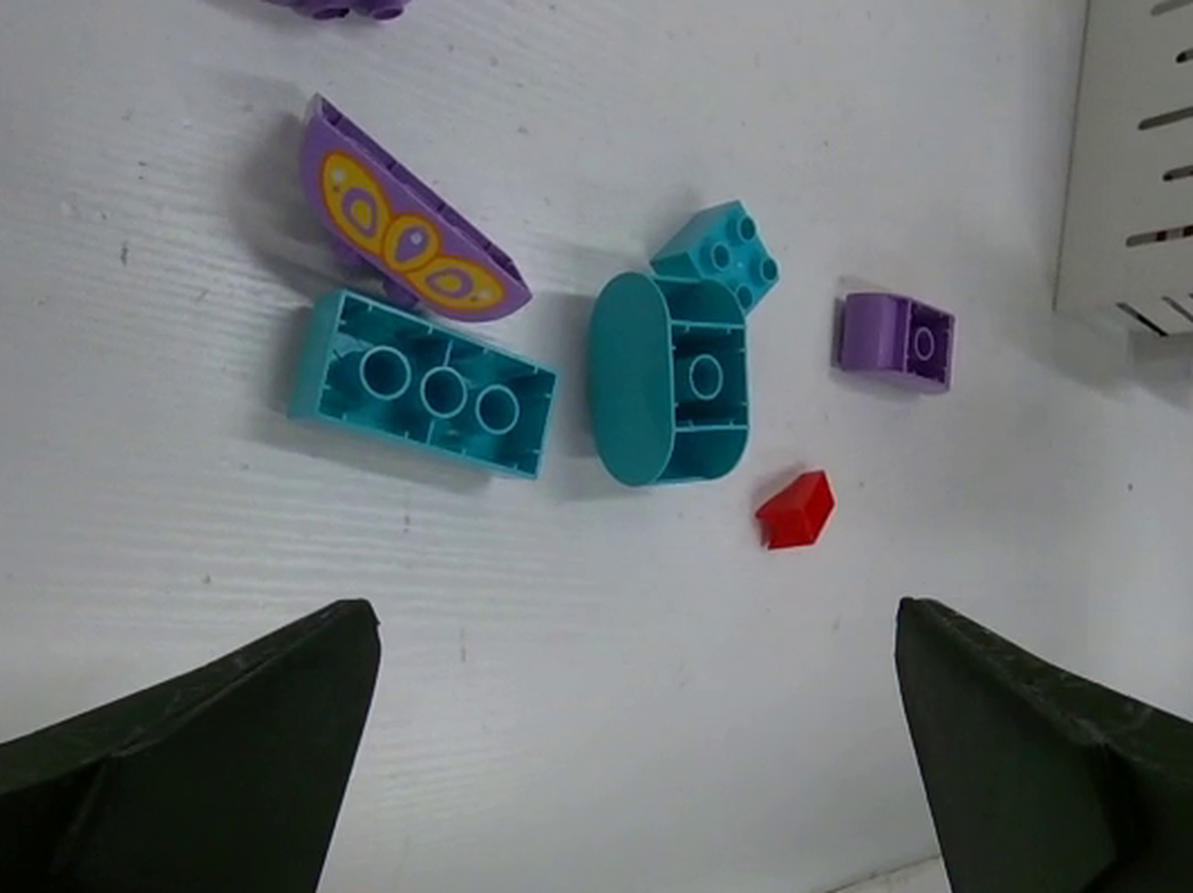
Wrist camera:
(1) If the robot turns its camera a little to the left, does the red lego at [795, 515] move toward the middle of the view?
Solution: No
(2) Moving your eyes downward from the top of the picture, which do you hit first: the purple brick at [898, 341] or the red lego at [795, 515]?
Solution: The purple brick
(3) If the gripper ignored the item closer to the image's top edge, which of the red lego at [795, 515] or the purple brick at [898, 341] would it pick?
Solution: The red lego
